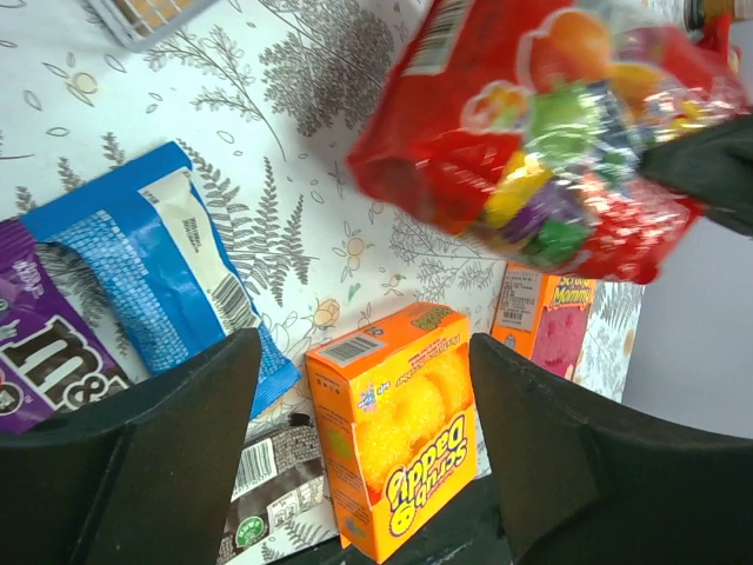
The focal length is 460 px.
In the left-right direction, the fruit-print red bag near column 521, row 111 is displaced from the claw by 6.6 centimetres to the right.
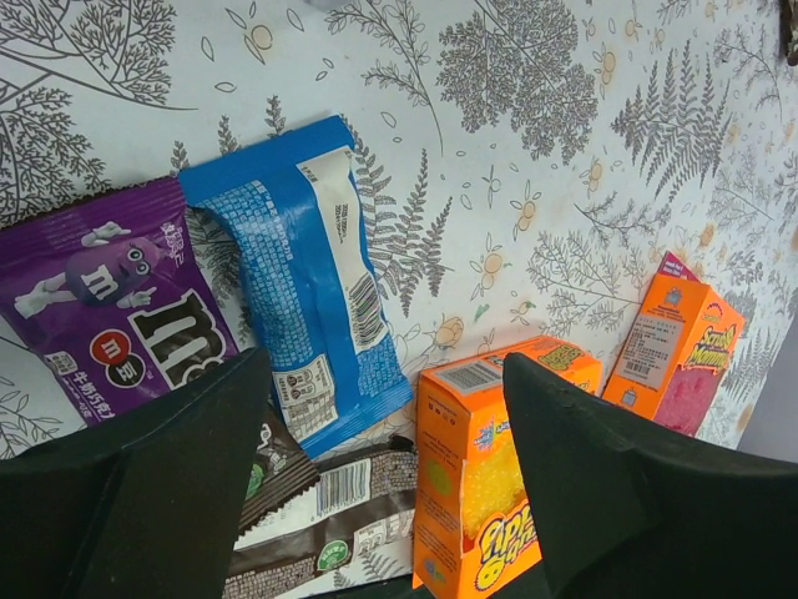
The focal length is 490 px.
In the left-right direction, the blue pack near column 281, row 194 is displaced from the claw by 3.5 centimetres to the left.
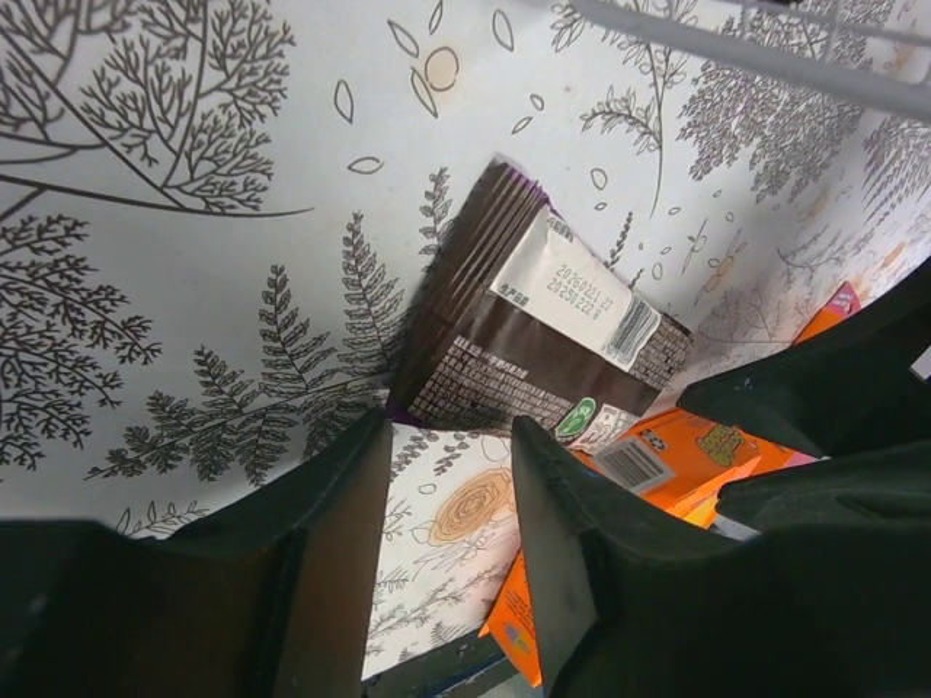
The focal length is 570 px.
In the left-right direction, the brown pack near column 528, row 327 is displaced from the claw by 1.9 centimetres to the right.
